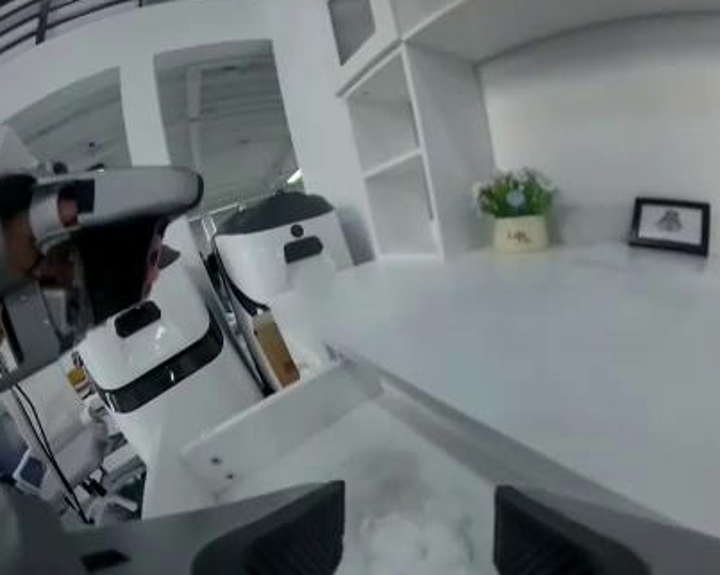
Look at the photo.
how much deeper in the frame is the potted plant near (517, 216) than the open white drawer near (272, 424)
Measure in cm.
=> 19.2 cm
how much deeper in the frame is the spot at pixel (372, 127) than the spot at pixel (468, 454)
Measure in cm.
=> 56.1 cm
how much deeper in the frame is the spot at pixel (388, 150) than the spot at pixel (661, 233)
Measure in cm.
=> 50.9 cm
how much deeper in the frame is the spot at pixel (175, 284) than the spot at pixel (226, 447)
Measure in cm.
=> 70.0 cm
Check whether the distance from the camera to the spot at pixel (595, 438) exceeds 7 cm. Yes or no?
=> Yes
